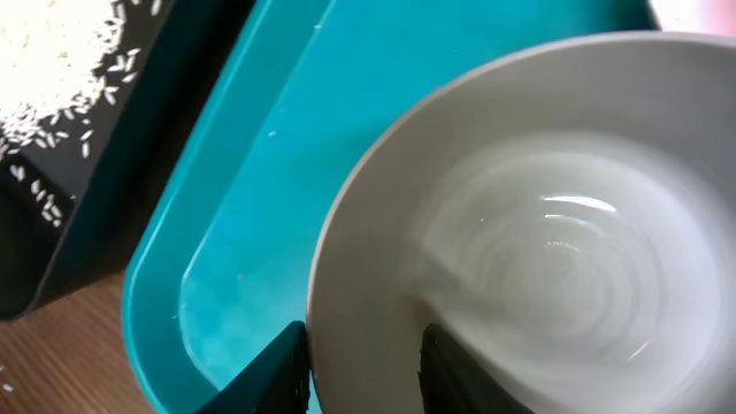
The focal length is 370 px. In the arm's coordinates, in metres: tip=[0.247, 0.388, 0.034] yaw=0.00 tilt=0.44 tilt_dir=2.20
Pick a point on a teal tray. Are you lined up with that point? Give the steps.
Teal tray: at (338, 61)
Where the gripper would land: (369, 333)
Offset right in the image ≈ -0.021 m
Offset up in the image ≈ 0.083 m
Image right, in the arm's axes = (cos(yaw), sin(yaw)) = (cos(0.00), sin(0.00)) = (1.000, 0.000)
Image up, in the arm's axes = (-sin(yaw), cos(yaw)) = (0.000, 1.000)
Move = offset right * image right + offset up * image up = -0.021 * (1.000, 0.000) + 0.083 * (0.000, 1.000) = (-0.021, 0.083) m
Goal = tip + move = (0.247, 0.388) + (-0.021, 0.083) = (0.226, 0.471) m
Length of the move = sqrt((-0.021)^2 + 0.083^2) = 0.086 m
Lined up (within 0.02 m)? 0.086 >= 0.02, so no
